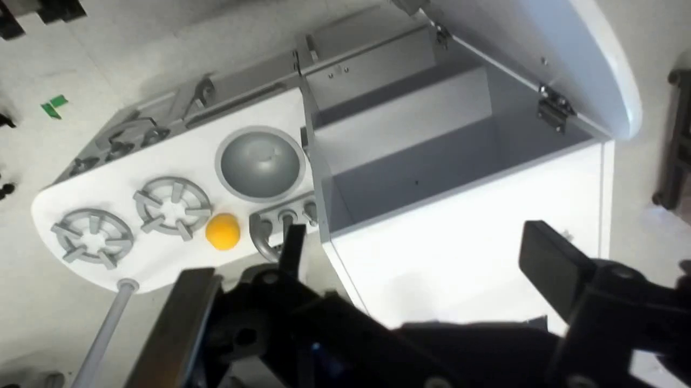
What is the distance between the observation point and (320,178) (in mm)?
442

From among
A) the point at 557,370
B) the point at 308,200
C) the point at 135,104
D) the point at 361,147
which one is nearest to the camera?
the point at 557,370

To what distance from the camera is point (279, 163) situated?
2.407 feet

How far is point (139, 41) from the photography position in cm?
99.7

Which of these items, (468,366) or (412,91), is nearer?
(468,366)

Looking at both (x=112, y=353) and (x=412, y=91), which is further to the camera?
(x=112, y=353)

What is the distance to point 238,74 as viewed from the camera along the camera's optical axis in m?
0.904

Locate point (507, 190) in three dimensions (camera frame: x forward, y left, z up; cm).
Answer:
(35.1, -14.4, 0.3)

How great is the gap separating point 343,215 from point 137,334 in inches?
57.25

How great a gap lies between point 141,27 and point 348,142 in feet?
2.511

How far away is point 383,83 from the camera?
0.714 meters

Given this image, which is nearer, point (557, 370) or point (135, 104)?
point (557, 370)

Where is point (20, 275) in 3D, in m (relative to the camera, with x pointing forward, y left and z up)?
(1.348, 1.104, -0.275)

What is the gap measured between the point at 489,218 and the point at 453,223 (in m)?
0.034

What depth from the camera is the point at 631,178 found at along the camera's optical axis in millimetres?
1357

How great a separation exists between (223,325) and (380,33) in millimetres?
728

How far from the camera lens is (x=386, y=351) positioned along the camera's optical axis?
7.6 cm

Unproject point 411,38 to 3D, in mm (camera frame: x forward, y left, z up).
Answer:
(679, -113, 268)

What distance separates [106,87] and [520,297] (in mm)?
1104

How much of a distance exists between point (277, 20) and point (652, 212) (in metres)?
1.462

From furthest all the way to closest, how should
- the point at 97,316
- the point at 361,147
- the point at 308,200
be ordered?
the point at 97,316
the point at 308,200
the point at 361,147

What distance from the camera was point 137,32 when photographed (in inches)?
38.82

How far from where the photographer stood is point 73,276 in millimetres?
1376
